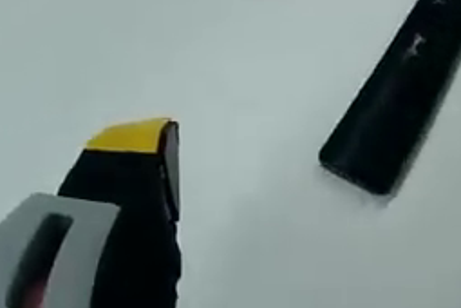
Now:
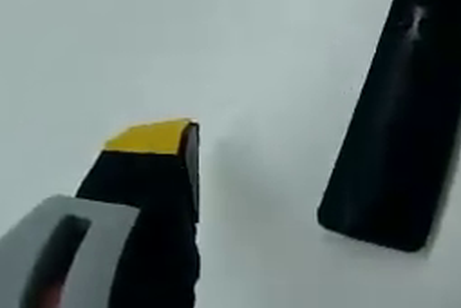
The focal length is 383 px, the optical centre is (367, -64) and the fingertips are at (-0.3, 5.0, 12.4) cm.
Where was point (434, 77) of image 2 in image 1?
[420, 83]
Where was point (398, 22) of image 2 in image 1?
[401, 42]
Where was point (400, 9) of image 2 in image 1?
[405, 34]
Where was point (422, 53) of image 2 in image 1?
[413, 67]
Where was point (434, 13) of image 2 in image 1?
[428, 42]
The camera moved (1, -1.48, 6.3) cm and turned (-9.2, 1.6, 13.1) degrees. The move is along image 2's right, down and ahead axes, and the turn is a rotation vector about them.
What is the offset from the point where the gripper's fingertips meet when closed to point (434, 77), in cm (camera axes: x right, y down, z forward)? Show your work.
Same point in image 1: (420, 83)
Lens distortion: large, but it has little effect on this depth
Corrected for the turn = (420, 83) rotated by (9.2, -1.6, -13.1) degrees = (431, 2)
Shift in y = 2 - 77 = -75 px
Pixels from centre = 2 - (-64) = 66 px
Depth = (focal length × move down - pixels from centre × move ahead) / shift = (383 × (-1.48) - 66 × 6.3) / (-75) = (-566.84 - 415.8) / (-75) = -982.64 / (-75) = 13.1 cm
Right of the camera ≈ 2.4 cm
Down from the camera ≈ 5.1 cm
Offset = (right, down, depth) - fingertips = (2.4, 5.1, 13.1) - (-0.3, 5.0, 12.4) = (2.7, 0.1, 0.7) cm
Is that point where the fingertips would close? maybe
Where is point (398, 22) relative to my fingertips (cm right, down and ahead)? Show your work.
Same point in image 1: (401, 42)
Lens distortion: small
Corrected for the turn = (401, 42) rotated by (9.2, -1.6, -13.1) degrees = (405, -30)
Shift in y = -30 - 22 = -52 px
Pixels from centre = -30 - (-64) = 34 px
Depth = (focal length × move down - pixels from centre × move ahead) / shift = (383 × (-1.48) - 34 × 6.3) / (-52) = (-566.84 - 214.2) / (-52) = -781.04 / (-52) = 15.0 cm
Right of the camera = (x - centre x) × depth / focal length = (398 - 367) × 15.0 / 383 = 1.2 cm
Down from the camera = (y - centre y) × depth / focal length = (22 - (-64)) × 15.0 / 383 = 3.4 cm
Offset = (right, down, depth) - fingertips = (1.2, 3.4, 15.0) - (-0.3, 5.0, 12.4) = (1.5, -1.6, 2.6) cm
Is that point where the fingertips would close? no
